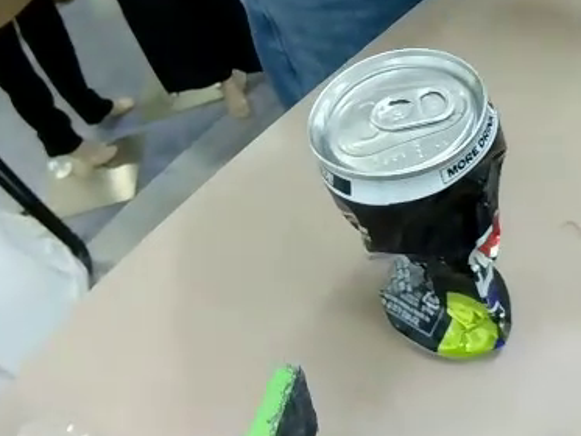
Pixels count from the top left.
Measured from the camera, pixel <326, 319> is 26.9 centimetres away.
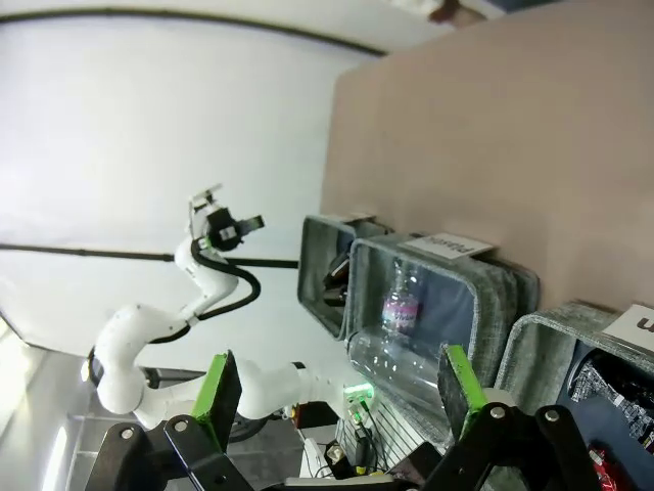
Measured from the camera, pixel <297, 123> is 134.7 centimetres away.
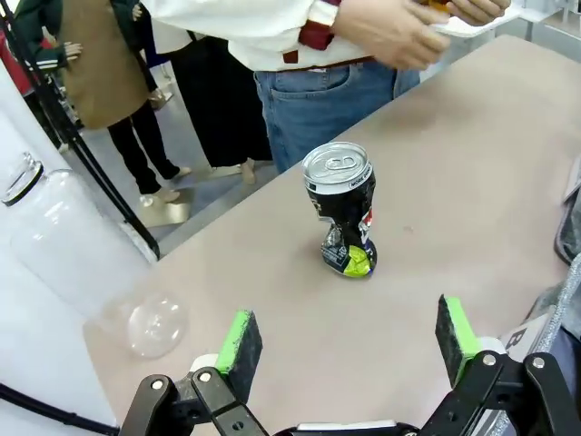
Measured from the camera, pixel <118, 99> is 125.9 centimetres away.
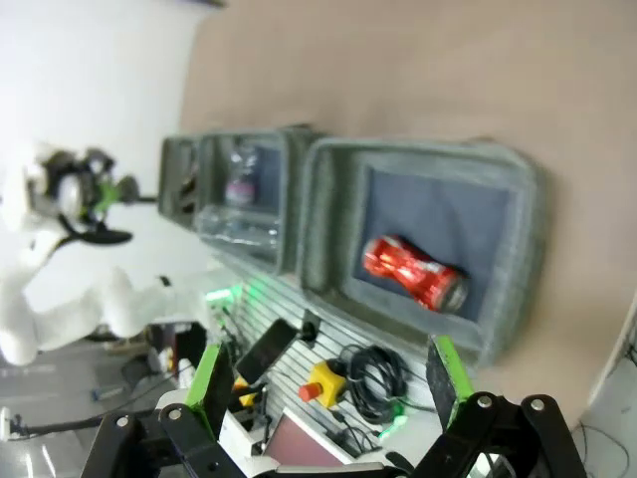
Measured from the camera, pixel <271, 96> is 67.5 centimetres away.
